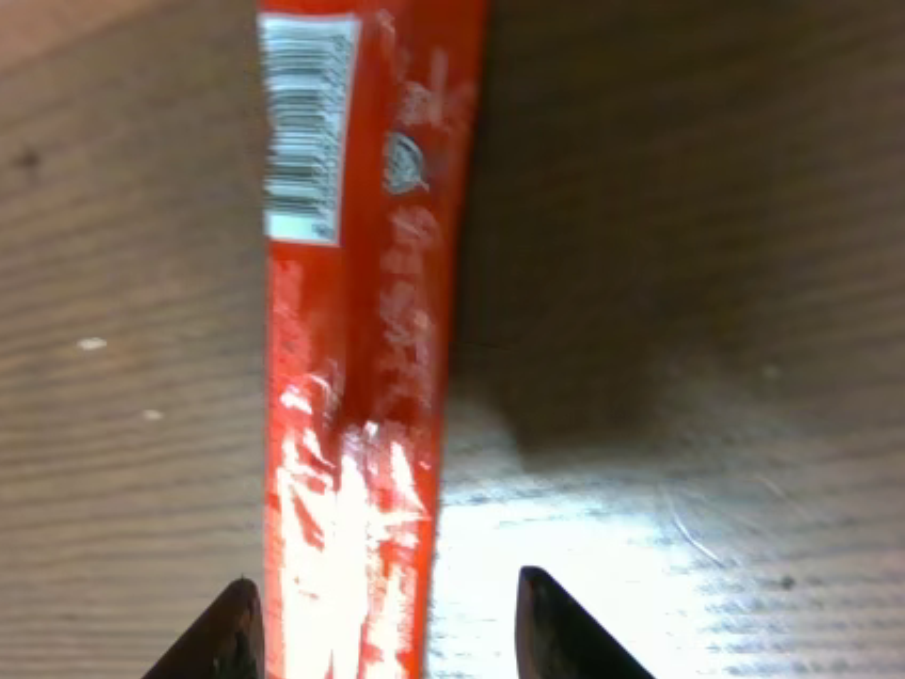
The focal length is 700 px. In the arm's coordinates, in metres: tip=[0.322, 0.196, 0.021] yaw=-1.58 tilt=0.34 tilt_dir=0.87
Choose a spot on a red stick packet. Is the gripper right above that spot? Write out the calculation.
Red stick packet: at (368, 60)
Spot straight below the gripper: (403, 572)
Offset right in the picture ≈ -0.005 m
Offset up in the picture ≈ 0.076 m
Picture right, in the arm's axes = (cos(yaw), sin(yaw)) = (cos(-1.58), sin(-1.58)) = (-0.009, -1.000)
Picture up, in the arm's axes = (-sin(yaw), cos(yaw)) = (1.000, -0.009)
Move = offset right * picture right + offset up * picture up = -0.005 * (-0.009, -1.000) + 0.076 * (1.000, -0.009) = (0.076, 0.004) m
New position = tip + move = (0.322, 0.196) + (0.076, 0.004) = (0.398, 0.200) m
Distance to move = sqrt(0.076^2 + 0.004^2) = 0.076 m
Lined up (within 0.02 m)? 0.076 >= 0.02, so no
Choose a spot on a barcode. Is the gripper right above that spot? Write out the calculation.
Barcode: at (306, 41)
Spot straight below the gripper: (403, 572)
Offset right in the picture ≈ -0.014 m
Offset up in the picture ≈ 0.080 m
Picture right, in the arm's axes = (cos(yaw), sin(yaw)) = (cos(-1.58), sin(-1.58)) = (-0.009, -1.000)
Picture up, in the arm's axes = (-sin(yaw), cos(yaw)) = (1.000, -0.009)
Move = offset right * picture right + offset up * picture up = -0.014 * (-0.009, -1.000) + 0.080 * (1.000, -0.009) = (0.080, 0.013) m
New position = tip + move = (0.322, 0.196) + (0.080, 0.013) = (0.402, 0.209) m
Distance to move = sqrt(0.080^2 + 0.013^2) = 0.081 m
Lined up (within 0.02 m)? 0.081 >= 0.02, so no
